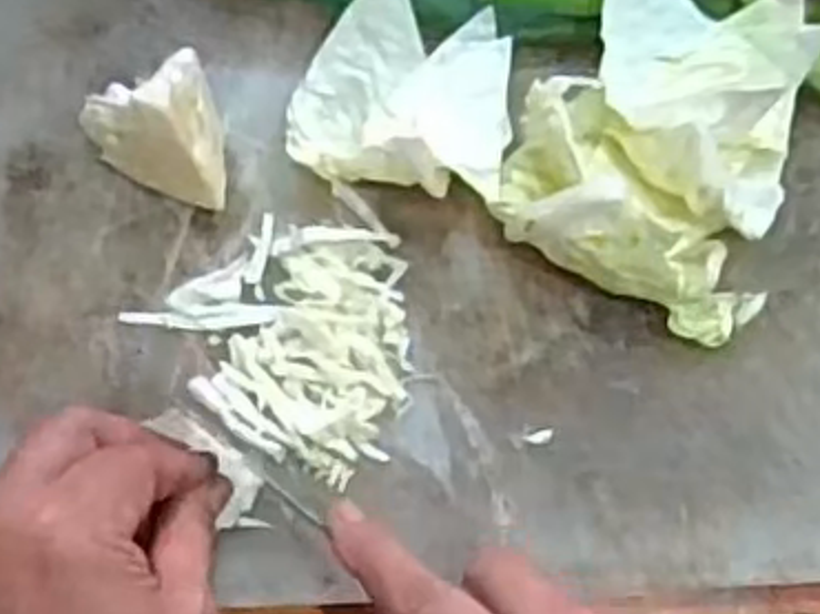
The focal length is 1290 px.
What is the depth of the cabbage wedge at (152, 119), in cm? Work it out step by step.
Opposite edges: (189, 47), (189, 206)
True size ≈ 5.4 cm
Apparent size = 206 - 47 = 159 px
Distance = focal length * true size / apparent size = 1290 * 5.4 / 159 = 43.8 cm
